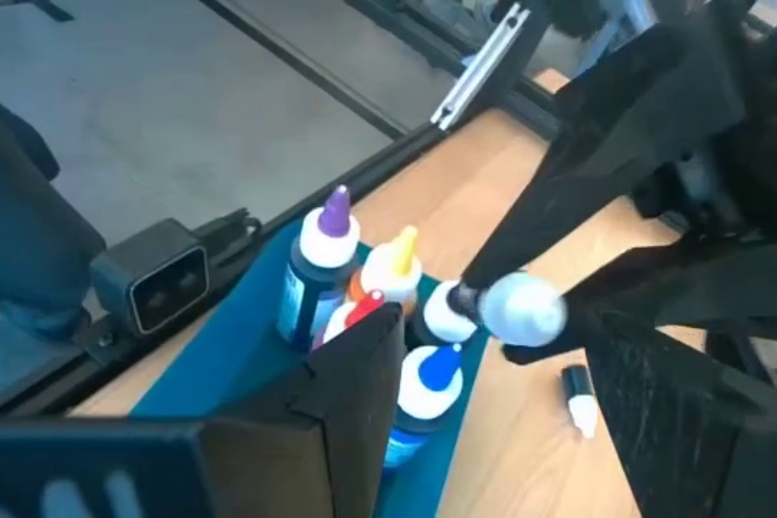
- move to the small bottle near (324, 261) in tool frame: left 68 mm, then down 23 mm, then forward 107 mm
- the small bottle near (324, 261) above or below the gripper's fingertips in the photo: above
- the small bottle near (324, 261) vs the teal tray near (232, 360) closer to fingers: the small bottle
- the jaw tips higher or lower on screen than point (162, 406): higher
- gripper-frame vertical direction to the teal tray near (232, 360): down
